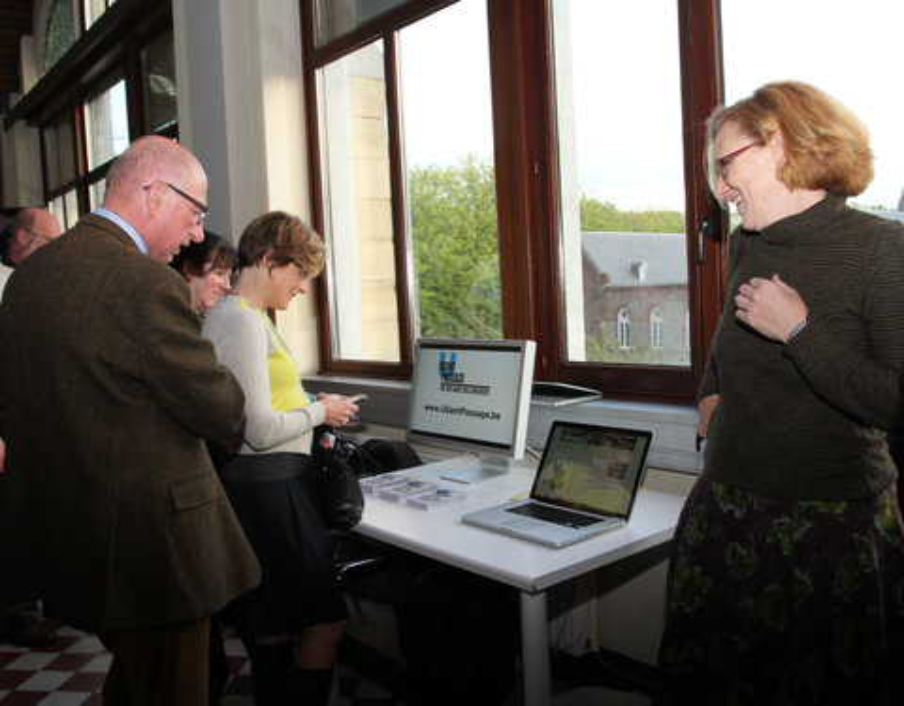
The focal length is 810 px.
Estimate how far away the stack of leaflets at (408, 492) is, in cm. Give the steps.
Edges: (378, 493), (436, 489)
Physical size: about 16.3 cm
Size in pixels = sqrt((436 - 378)^2 + (493 - 489)^2) = 58 px
Depth = focal length * physical size / size in pixels = 810 * 16.3 / 58 = 227.6 cm
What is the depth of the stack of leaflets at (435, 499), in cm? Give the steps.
Edges: (406, 506), (462, 492)
Physical size: about 15.5 cm
Size in pixels = sqrt((462 - 406)^2 + (506 - 492)^2) = 58 px
Depth = focal length * physical size / size in pixels = 810 * 15.5 / 58 = 216.5 cm
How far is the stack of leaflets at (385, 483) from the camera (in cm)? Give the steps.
Edges: (362, 489), (410, 477)
Physical size: about 14.5 cm
Size in pixels = sqrt((410 - 362)^2 + (489 - 477)^2) = 49 px
Depth = focal length * physical size / size in pixels = 810 * 14.5 / 49 = 239.7 cm
